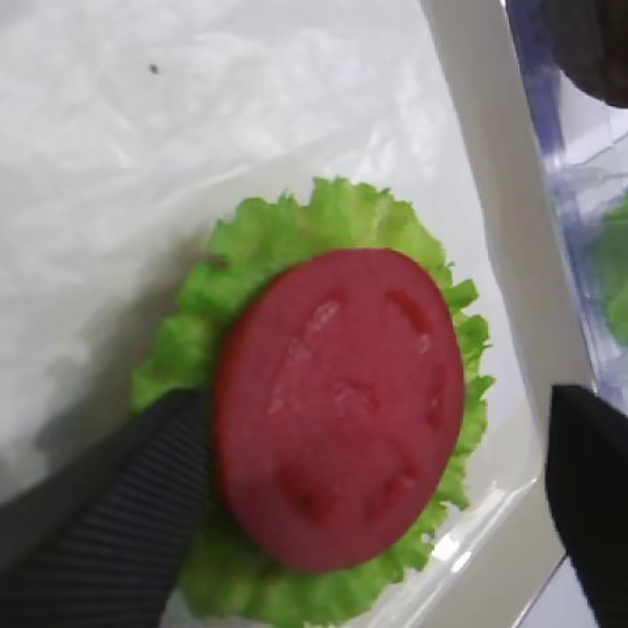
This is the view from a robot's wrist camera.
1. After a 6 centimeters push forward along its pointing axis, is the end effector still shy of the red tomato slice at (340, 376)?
Nope.
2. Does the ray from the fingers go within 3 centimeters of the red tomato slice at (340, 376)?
Yep.
